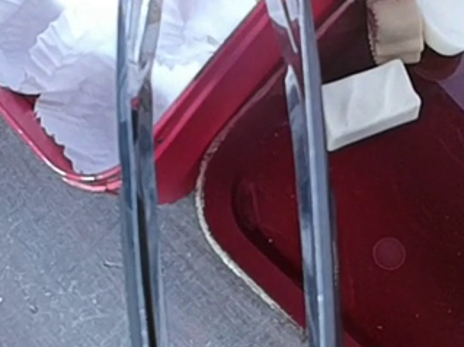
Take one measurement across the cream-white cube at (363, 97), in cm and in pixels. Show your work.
True size ≈ 2.1 cm
Opposite edges: (355, 74), (377, 133)
Apparent size = √((377 - 355)² + (133 - 74)²) = 63 px
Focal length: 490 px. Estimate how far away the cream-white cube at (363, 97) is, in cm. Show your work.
Depth = focal length · true size / apparent size = 490 · 2.1 / 63 = 16.3 cm
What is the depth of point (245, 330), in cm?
17.3
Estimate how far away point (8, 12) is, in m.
0.185
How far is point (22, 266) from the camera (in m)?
0.189
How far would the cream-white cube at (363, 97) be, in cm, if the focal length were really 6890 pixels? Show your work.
Depth = focal length · true size / apparent size = 6890 · 2.1 / 63 = 229.7 cm
